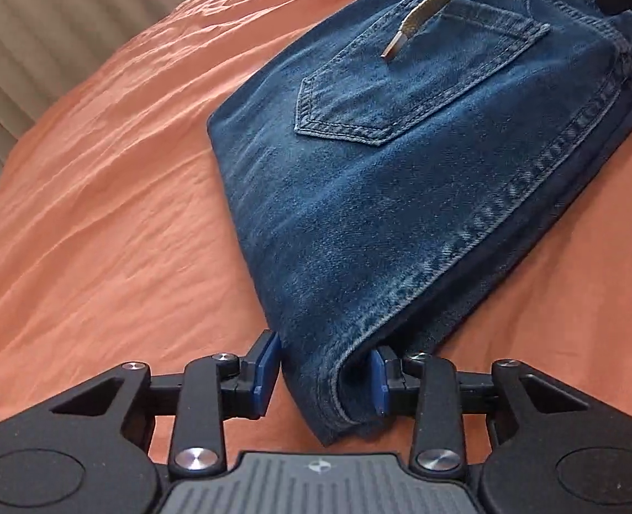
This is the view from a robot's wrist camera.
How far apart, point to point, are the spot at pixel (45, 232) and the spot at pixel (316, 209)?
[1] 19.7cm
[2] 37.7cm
[2]
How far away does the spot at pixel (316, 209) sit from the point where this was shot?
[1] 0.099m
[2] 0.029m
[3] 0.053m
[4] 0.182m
[4]
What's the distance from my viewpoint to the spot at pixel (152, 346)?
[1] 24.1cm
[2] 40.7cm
[1]
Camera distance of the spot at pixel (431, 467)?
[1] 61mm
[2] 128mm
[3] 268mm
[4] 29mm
[1]
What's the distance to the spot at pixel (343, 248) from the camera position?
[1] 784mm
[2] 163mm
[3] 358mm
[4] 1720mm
[2]
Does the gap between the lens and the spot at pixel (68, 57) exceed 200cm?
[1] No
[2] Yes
[1]
